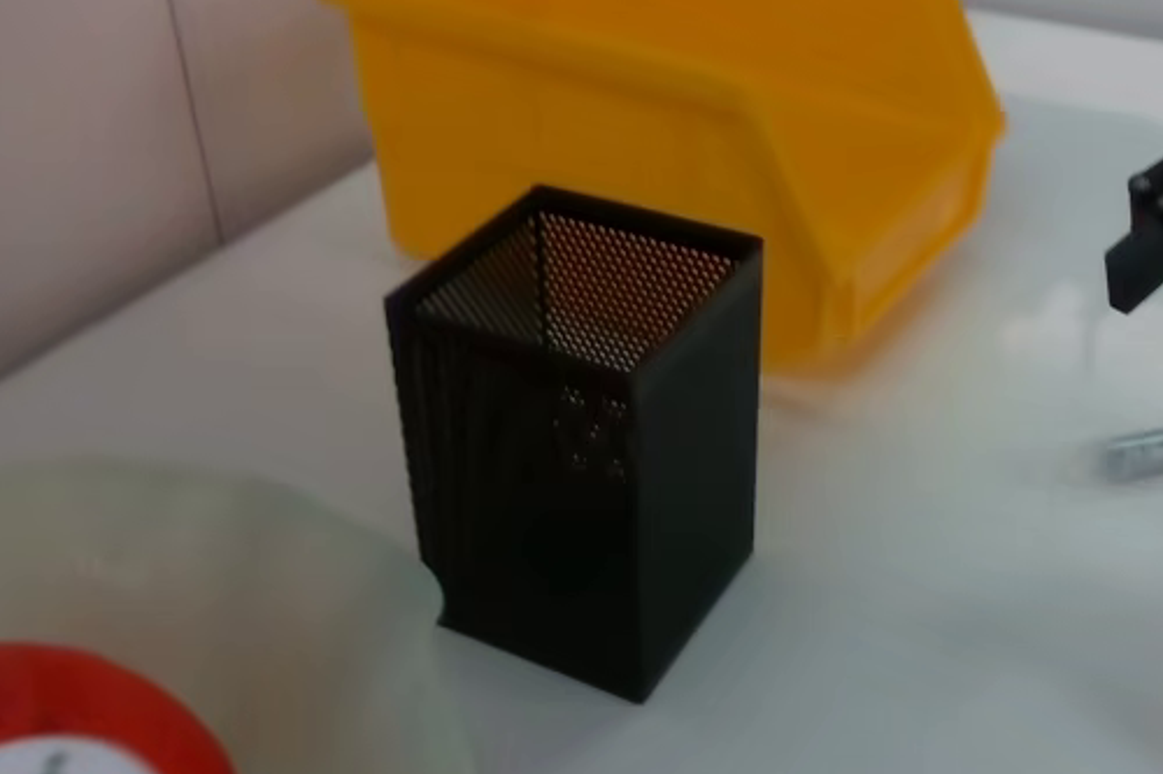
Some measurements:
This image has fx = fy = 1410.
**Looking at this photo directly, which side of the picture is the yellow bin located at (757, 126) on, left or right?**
right

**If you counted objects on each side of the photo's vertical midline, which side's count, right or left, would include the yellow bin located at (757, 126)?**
right

